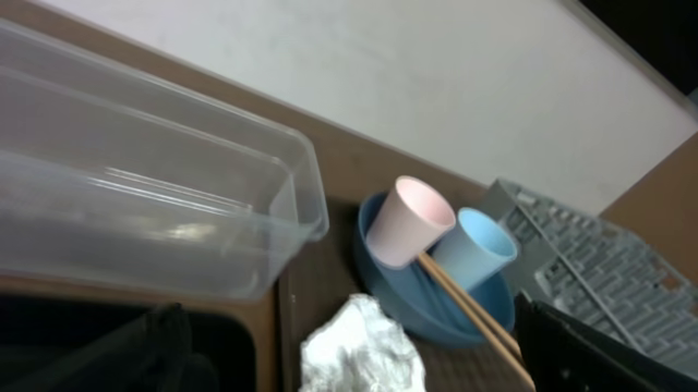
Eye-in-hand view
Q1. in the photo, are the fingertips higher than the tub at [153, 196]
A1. no

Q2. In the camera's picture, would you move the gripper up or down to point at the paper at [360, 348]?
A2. down

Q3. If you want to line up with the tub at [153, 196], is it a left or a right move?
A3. left

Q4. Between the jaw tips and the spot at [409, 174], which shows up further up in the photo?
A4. the spot at [409, 174]

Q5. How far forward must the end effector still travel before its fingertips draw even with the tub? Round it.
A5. approximately 4 inches

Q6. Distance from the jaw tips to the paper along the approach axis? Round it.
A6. approximately 5 inches

